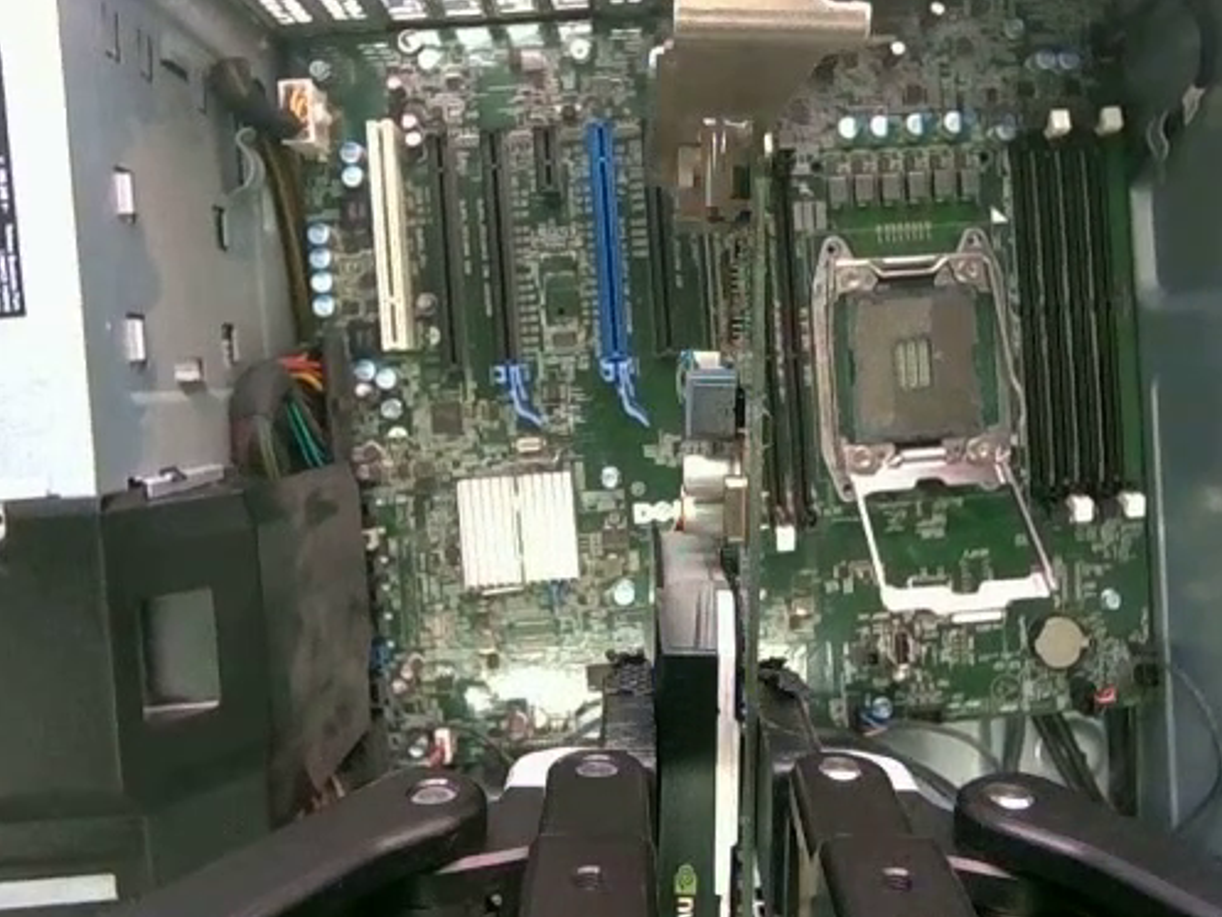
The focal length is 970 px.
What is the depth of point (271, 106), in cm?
31.7
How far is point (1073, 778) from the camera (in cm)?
39.7
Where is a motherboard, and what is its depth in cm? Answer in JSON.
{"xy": [561, 340], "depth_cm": 37.4}
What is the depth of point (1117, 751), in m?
0.400
